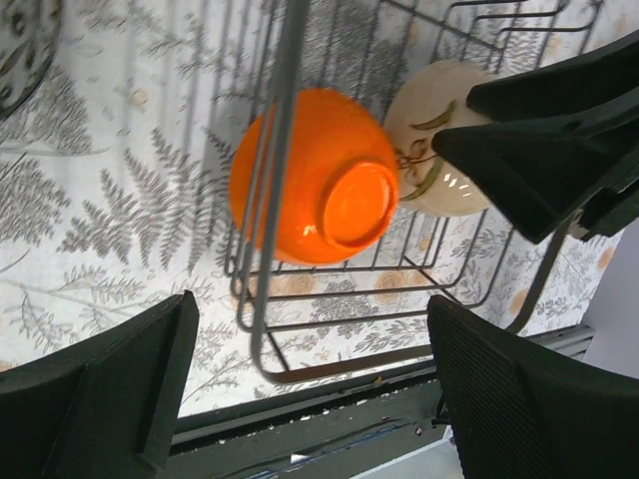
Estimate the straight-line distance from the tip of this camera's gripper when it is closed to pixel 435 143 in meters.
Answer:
0.14

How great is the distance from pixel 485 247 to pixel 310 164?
32.3 cm

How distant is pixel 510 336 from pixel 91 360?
0.09 meters

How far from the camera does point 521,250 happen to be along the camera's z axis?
532 millimetres

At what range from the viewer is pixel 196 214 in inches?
11.18

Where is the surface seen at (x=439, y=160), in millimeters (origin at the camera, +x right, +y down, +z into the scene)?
(79, -52, 281)

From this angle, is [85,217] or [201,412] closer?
[85,217]

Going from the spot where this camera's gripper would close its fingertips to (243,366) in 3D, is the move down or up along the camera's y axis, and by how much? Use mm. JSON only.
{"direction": "down", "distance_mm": 87}

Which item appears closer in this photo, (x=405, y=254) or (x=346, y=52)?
(x=346, y=52)

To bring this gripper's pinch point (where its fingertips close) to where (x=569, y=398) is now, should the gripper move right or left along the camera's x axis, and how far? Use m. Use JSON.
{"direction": "right", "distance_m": 0.041}

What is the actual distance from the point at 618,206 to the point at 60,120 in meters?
0.28

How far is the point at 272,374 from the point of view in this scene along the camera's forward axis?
8.56 inches

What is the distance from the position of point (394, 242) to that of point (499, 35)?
201mm

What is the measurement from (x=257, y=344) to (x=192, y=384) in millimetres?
165

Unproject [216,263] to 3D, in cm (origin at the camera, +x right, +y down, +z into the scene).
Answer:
(-7.4, 1.8, 30.6)

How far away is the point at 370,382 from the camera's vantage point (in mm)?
473

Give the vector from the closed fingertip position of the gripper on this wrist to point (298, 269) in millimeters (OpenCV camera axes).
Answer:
(-14, 5, 201)

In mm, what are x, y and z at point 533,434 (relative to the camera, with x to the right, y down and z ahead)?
(38, 34, 75)

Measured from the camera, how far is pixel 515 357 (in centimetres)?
8.6

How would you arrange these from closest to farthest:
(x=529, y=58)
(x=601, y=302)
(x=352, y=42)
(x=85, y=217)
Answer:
(x=85, y=217) → (x=352, y=42) → (x=529, y=58) → (x=601, y=302)

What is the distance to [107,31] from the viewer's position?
0.22 meters

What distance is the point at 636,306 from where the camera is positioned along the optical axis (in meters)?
0.74

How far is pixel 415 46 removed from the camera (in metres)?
0.33

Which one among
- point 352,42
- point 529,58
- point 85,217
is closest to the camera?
point 85,217

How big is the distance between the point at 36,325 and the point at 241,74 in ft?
0.65

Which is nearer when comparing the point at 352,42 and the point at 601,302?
the point at 352,42

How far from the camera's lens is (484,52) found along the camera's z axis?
369mm
